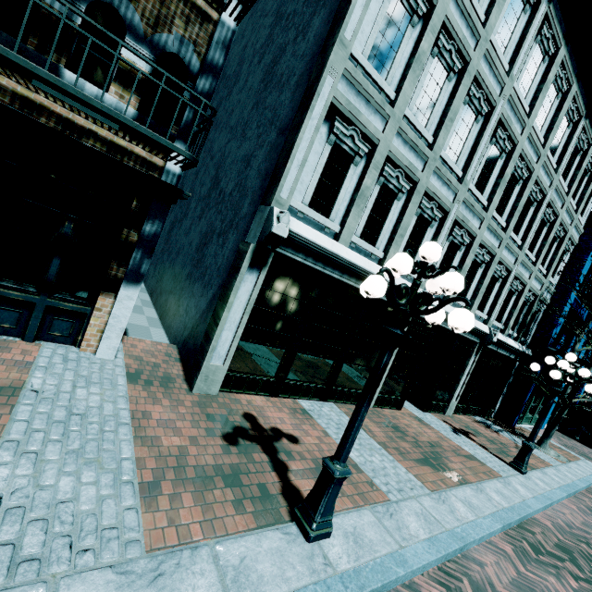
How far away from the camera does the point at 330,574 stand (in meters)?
3.10

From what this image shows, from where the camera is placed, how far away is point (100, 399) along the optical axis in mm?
4336

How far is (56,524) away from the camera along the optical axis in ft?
8.36

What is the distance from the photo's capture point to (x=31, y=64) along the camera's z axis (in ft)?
10.5

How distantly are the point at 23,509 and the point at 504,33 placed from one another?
12643 millimetres

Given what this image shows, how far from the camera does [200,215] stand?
366 inches

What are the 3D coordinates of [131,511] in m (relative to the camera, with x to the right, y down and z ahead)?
(-1.62, 2.12, 2.92)

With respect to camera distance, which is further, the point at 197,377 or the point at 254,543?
the point at 197,377

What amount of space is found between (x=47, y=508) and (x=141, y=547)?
35.5 inches

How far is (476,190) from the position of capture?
8.70m

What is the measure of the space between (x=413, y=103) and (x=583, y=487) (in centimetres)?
1276

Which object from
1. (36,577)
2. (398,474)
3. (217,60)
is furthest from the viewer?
(398,474)

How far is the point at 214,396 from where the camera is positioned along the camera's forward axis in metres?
5.79

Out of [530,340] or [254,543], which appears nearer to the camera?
[254,543]

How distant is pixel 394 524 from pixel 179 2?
8.68 meters

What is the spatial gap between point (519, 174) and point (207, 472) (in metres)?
12.1

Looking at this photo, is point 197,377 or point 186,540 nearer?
point 186,540

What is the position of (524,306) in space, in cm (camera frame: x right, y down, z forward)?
(1005, 47, 1299)

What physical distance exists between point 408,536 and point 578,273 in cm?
1559

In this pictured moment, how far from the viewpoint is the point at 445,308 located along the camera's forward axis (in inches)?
356

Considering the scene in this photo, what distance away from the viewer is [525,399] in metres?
14.1

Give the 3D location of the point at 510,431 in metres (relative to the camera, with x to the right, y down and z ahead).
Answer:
(9.59, 6.07, 13.25)

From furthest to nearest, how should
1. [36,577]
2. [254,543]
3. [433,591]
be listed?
[433,591] → [254,543] → [36,577]
